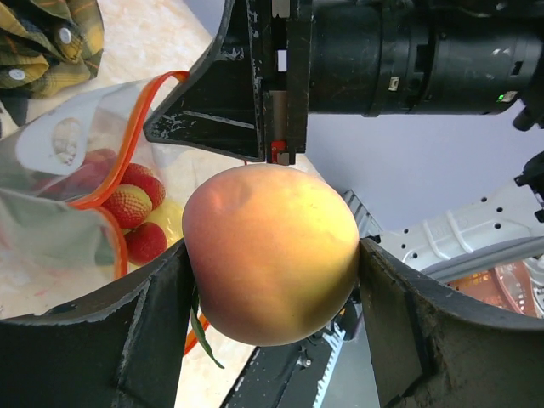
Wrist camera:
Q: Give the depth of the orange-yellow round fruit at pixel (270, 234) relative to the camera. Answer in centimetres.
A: Somewhere near 11.2 cm.
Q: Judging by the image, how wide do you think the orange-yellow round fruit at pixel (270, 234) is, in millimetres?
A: Probably around 64 mm.
